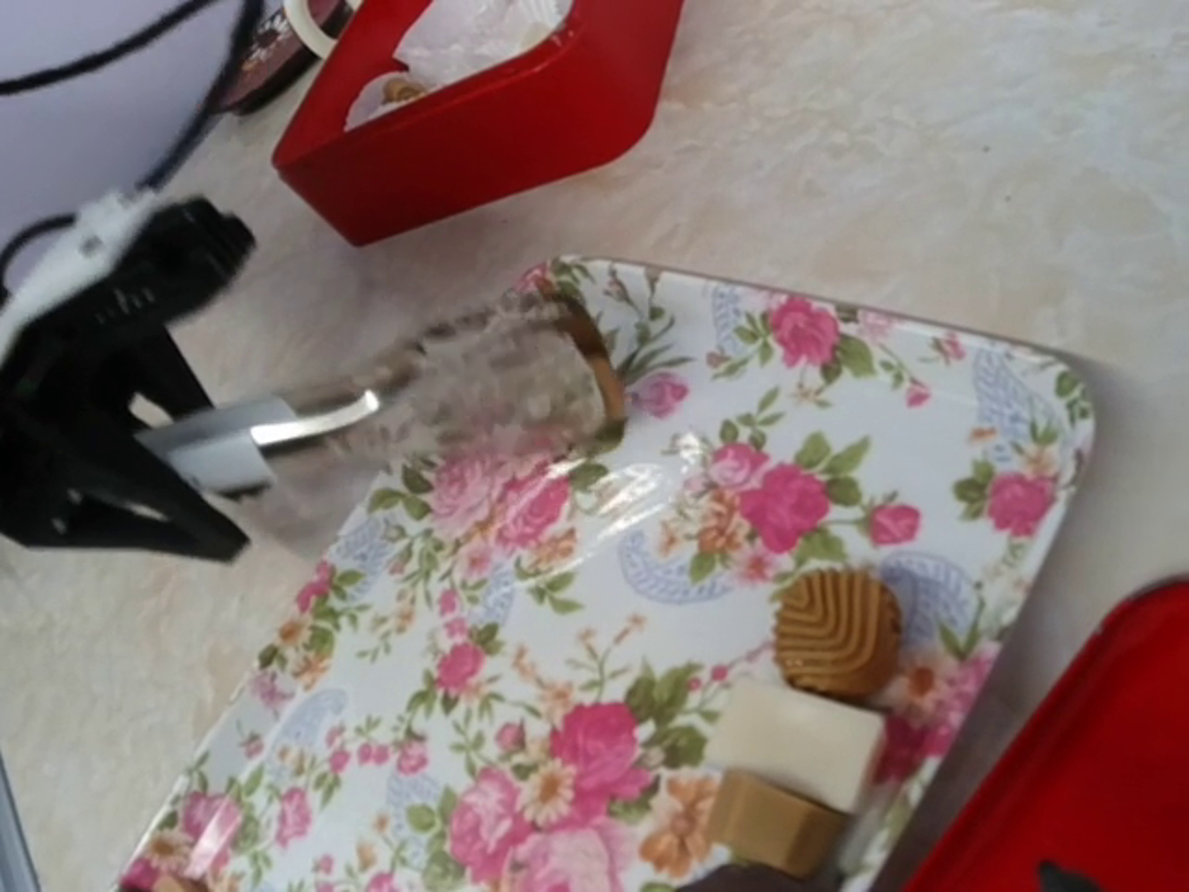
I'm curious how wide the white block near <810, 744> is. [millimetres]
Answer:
About 21mm, judging by the image.
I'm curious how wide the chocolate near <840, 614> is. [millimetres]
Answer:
About 27mm, judging by the image.
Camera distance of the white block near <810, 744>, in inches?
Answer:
Its depth is about 7.5in.
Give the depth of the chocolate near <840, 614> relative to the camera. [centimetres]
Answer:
Around 20.1cm.
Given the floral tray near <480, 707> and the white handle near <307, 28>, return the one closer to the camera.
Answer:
The floral tray is closest.
